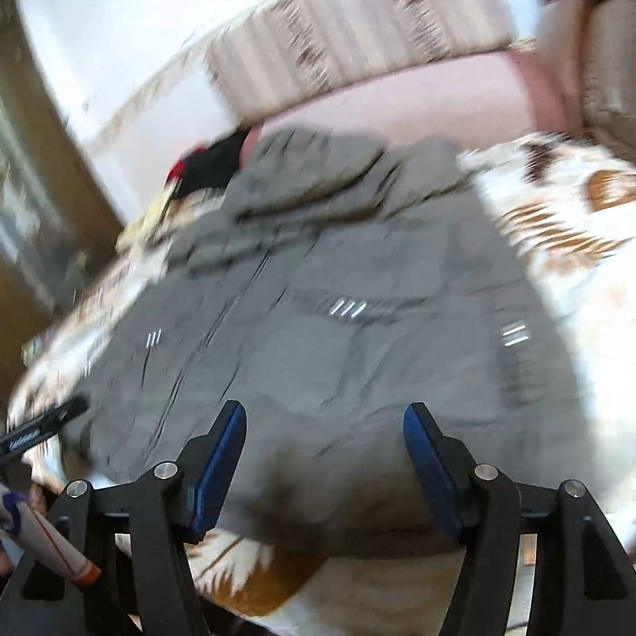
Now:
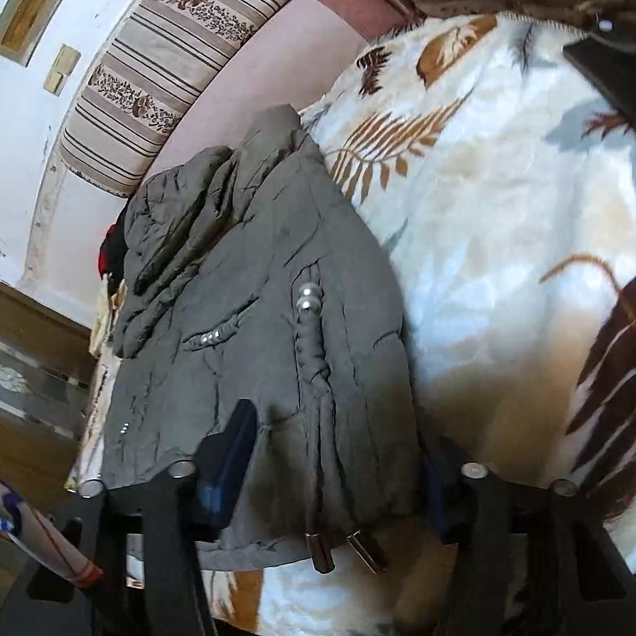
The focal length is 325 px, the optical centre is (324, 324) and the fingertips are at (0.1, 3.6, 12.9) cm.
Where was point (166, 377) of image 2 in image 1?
[257, 319]
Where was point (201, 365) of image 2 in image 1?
[327, 331]
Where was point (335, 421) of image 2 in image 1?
[536, 444]
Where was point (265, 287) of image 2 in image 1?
[443, 299]
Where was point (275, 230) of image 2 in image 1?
[456, 254]
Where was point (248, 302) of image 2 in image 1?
[412, 302]
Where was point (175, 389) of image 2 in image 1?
[272, 337]
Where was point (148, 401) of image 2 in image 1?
[216, 331]
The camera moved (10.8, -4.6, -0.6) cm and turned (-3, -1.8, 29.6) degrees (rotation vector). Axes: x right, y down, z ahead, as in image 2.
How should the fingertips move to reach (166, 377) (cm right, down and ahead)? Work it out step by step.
In image 1: (257, 319)
Lens distortion: too large to triangulate
Depth ≈ 28.9 cm
Right of the camera ≈ -15.6 cm
Down from the camera ≈ 5.2 cm
Offset = (right, down, depth) − fingertips = (-15.6, 5.2, 28.9) − (0.1, 3.6, 12.9) = (-15.7, 1.6, 16.0) cm
If I closed now, would that point be between the fingertips? no
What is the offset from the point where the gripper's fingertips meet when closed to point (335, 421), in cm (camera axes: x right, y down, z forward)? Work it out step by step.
In image 1: (536, 444)
Lens distortion: too large to triangulate
Depth ≈ 12.5 cm
Right of the camera ≈ 0.4 cm
Down from the camera ≈ 3.9 cm
Offset = (right, down, depth) − fingertips = (0.4, 3.9, 12.5) − (0.1, 3.6, 12.9) = (0.3, 0.3, -0.4) cm
If I closed now, would that point be between the fingertips? yes
